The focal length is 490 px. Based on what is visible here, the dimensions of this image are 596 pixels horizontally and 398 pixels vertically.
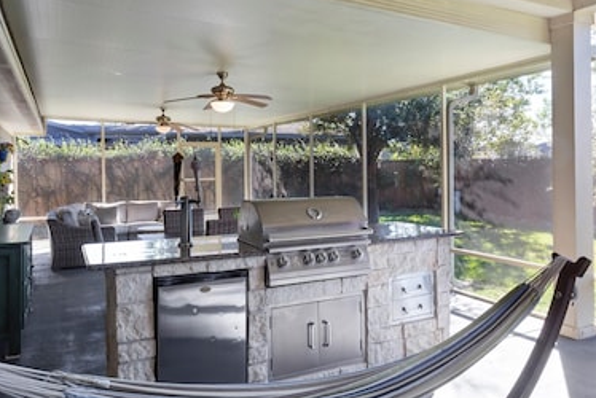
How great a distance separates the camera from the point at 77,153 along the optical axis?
10.2 meters

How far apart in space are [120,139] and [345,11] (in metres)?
8.14

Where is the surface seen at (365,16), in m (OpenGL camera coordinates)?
(0.49, 1.31, -3.44)

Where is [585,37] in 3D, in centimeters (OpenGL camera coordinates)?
(229, 129, -365)

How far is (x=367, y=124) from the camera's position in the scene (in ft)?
24.2

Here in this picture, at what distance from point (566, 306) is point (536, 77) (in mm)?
3374

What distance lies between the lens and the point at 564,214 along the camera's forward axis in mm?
3743

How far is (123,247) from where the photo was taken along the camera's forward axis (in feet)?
10.3

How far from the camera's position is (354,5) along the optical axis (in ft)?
10.2

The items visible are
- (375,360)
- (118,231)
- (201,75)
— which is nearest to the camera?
(375,360)

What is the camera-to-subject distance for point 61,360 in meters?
3.80

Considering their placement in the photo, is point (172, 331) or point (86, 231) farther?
point (86, 231)

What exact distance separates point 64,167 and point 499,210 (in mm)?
8543

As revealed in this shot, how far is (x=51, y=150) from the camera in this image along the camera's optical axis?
10200mm

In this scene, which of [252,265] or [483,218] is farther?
[483,218]

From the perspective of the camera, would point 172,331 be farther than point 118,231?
No

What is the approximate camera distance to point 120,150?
10.4m

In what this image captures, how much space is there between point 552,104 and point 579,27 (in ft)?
2.04

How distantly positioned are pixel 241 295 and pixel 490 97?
3.65 metres

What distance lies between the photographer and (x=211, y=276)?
2.82 metres

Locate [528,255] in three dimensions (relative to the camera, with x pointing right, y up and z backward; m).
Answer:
(2.21, -0.54, -4.55)

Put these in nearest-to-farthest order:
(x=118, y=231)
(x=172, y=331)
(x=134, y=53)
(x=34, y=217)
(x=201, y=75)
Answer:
(x=172, y=331) < (x=134, y=53) < (x=201, y=75) < (x=118, y=231) < (x=34, y=217)

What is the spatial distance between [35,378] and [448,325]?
2.82 m
